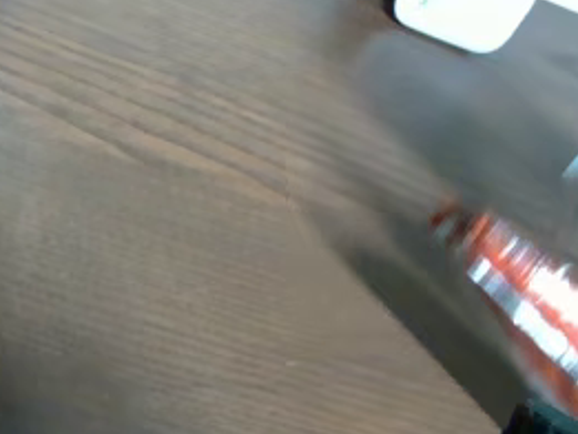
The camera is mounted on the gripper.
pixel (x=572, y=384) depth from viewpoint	27.6 centimeters.
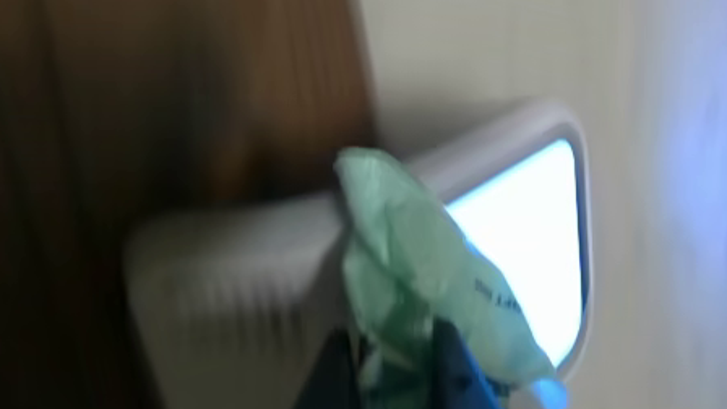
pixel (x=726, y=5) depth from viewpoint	16.7 centimeters.
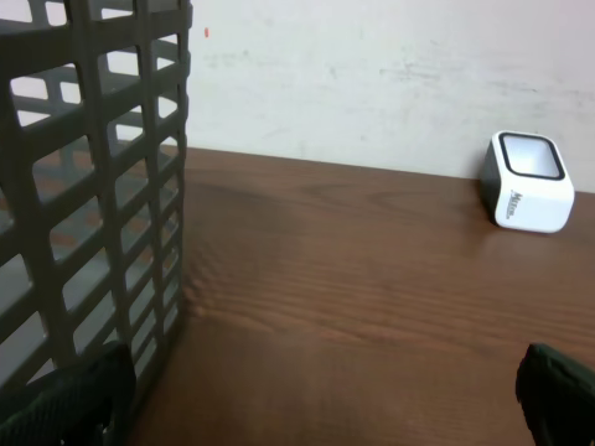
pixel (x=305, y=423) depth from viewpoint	25.6 centimeters.
